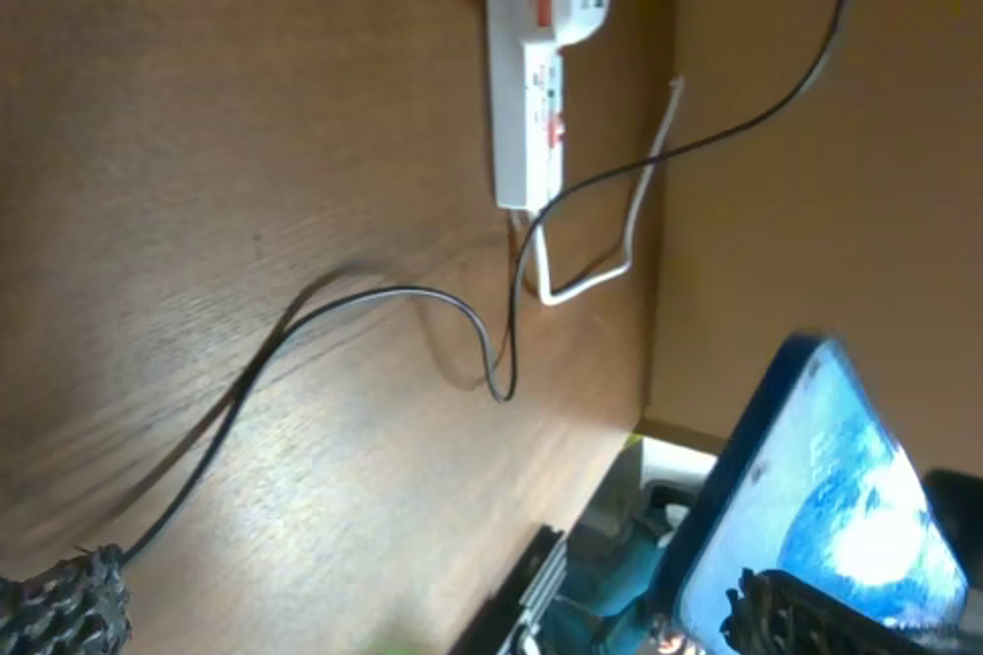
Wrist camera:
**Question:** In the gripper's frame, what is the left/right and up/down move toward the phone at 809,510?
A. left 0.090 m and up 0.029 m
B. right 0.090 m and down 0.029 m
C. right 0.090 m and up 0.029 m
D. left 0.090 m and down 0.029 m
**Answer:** B. right 0.090 m and down 0.029 m

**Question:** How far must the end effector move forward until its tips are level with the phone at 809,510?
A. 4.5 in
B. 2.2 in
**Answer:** B. 2.2 in

